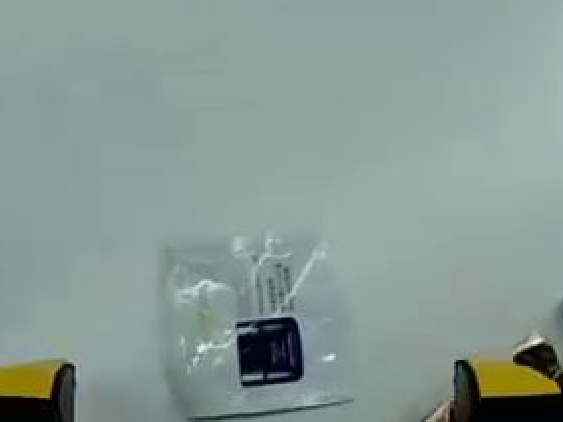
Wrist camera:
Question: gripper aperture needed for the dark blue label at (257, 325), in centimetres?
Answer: The true width of the dark blue label at (257, 325) is 2.3 centimetres.

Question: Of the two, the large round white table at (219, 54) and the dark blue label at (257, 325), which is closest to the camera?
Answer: Weighing the large round white table at (219, 54) against the dark blue label at (257, 325) for camera distance, the nearer is the dark blue label.

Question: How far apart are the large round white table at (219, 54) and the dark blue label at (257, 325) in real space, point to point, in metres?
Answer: The Euclidean distance from the large round white table at (219, 54) to the dark blue label at (257, 325) measures 0.130 metres.

